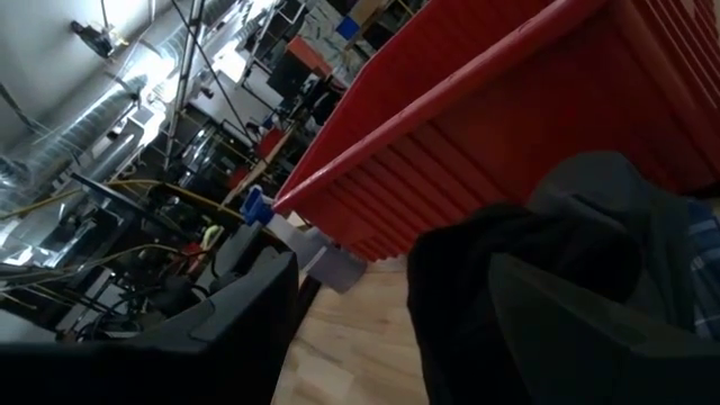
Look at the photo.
With the grey garment at (x=596, y=189) and the dark charcoal garment at (x=574, y=248) compared, the object at the smaller distance from the fingertips is the dark charcoal garment.
The horizontal direction the dark charcoal garment at (x=574, y=248) must move in the image to reach the plaid garment at (x=703, y=232) is right.
